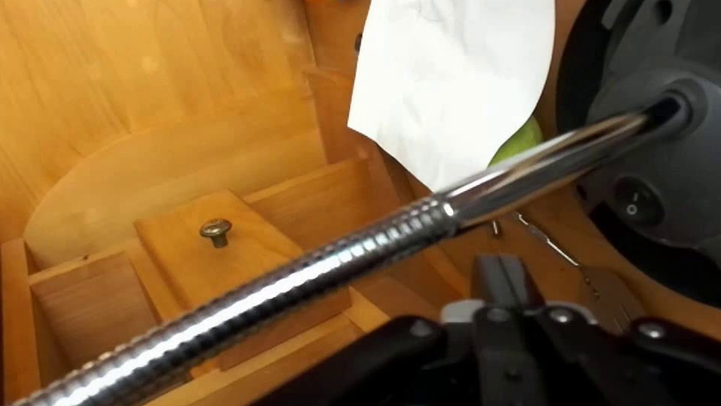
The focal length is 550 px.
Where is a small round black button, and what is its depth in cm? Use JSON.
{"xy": [636, 197], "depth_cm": 21.2}
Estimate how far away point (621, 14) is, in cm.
20.6
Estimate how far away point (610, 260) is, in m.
0.360
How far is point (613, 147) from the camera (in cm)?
16.7
